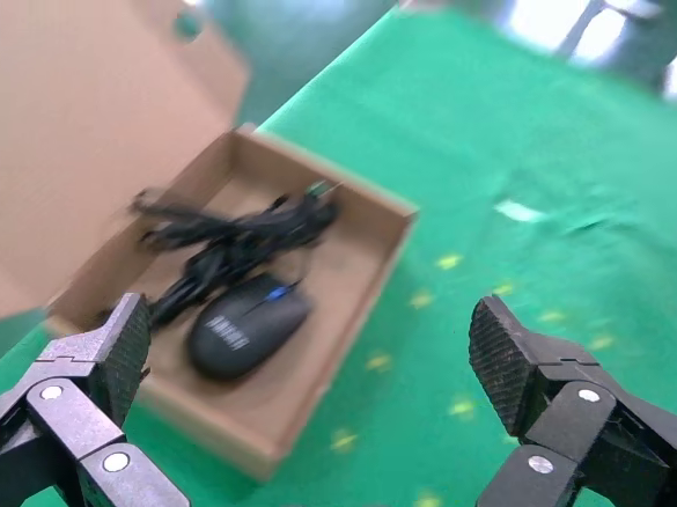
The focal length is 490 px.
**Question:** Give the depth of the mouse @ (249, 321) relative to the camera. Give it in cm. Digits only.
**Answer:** 34.6

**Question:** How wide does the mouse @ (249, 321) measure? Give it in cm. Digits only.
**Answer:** 5.6

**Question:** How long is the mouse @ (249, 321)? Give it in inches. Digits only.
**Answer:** 3.5

